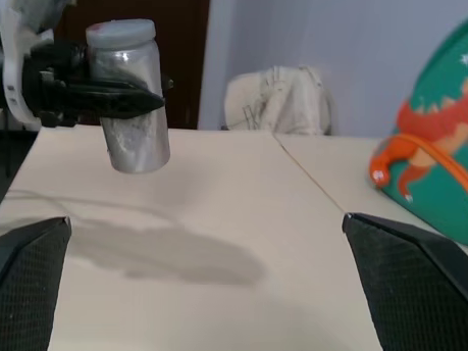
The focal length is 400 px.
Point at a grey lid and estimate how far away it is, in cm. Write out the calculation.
Location: (124, 34)
Edges: (87, 37), (155, 31)
Apparent size = sqrt((155 - 87)^2 + (37 - 31)^2) = 68 px
Actual size: about 4.7 cm
Depth = focal length * actual size / apparent size = 400 * 4.7 / 68 = 27.6 cm
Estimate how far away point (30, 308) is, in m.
0.076
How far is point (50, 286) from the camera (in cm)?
8.7
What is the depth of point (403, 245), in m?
0.078
